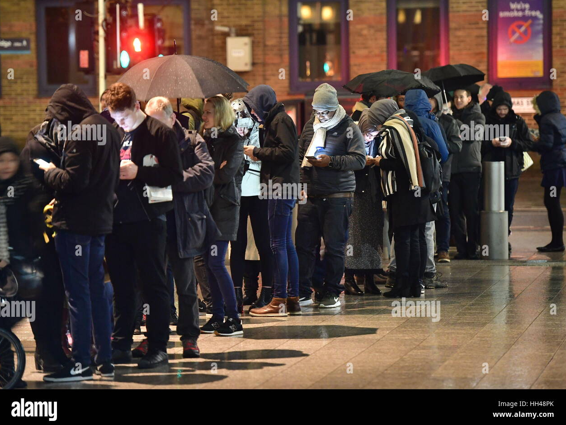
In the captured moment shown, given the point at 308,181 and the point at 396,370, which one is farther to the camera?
the point at 308,181

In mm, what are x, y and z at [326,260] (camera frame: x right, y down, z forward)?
(404, 440, 18547)

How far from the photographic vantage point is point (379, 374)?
43.4 ft

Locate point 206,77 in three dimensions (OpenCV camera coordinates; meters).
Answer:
(-0.63, -1.11, 16.44)

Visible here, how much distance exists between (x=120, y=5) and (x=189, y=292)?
16990 mm

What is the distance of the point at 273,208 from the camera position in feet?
57.6

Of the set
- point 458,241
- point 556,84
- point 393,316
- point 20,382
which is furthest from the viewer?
point 556,84

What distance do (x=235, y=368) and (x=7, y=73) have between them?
35.7 meters

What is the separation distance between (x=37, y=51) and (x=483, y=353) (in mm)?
35475

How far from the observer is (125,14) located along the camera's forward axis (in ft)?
102

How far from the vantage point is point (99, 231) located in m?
13.1

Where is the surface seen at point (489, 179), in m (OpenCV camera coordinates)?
(2.58, -0.41, 24.99)

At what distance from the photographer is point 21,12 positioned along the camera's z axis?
48.6 m

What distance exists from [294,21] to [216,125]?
32.1m

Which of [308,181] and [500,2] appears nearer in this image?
[308,181]

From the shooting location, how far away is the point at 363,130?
65.7ft

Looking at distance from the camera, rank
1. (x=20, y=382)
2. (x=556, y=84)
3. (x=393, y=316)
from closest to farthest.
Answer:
(x=20, y=382)
(x=393, y=316)
(x=556, y=84)

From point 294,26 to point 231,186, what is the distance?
31777 mm

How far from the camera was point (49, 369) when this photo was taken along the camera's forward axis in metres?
13.7

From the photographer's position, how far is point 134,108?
45.0 ft

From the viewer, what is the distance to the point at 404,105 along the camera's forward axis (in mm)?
20079

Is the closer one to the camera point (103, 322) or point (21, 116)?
point (103, 322)

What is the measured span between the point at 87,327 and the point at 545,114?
13576 mm
